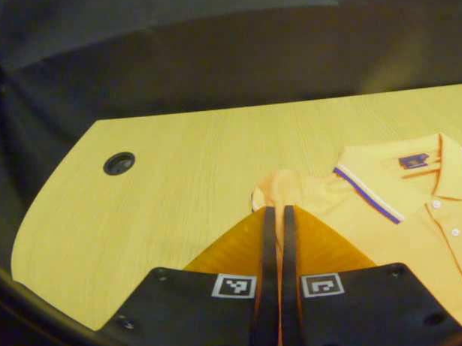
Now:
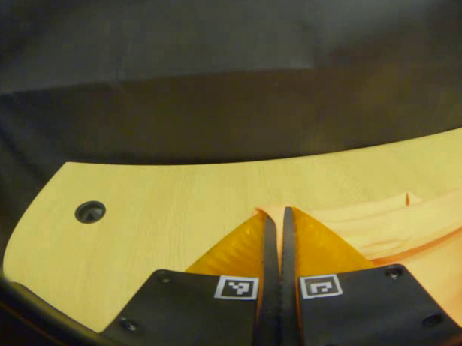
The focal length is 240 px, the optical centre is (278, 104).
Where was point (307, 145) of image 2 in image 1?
[338, 88]
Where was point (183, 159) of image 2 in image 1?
[215, 105]
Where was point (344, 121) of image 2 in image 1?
[373, 64]
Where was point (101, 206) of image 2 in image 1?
[130, 157]
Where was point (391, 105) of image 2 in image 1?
[419, 49]
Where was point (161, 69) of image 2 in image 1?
[191, 16]
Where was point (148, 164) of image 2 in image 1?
[180, 114]
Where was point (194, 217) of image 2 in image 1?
[226, 155]
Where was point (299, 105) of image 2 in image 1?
[328, 45]
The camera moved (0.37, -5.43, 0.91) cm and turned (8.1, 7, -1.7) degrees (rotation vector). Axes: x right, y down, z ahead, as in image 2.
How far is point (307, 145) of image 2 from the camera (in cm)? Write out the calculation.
Match in image 1: (338, 88)
Lens distortion: too large to triangulate
Depth by eye ≈ 42.1 cm
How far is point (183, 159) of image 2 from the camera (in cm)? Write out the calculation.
Match in image 1: (215, 105)
Lens distortion: too large to triangulate
Depth by eye ≈ 39.4 cm
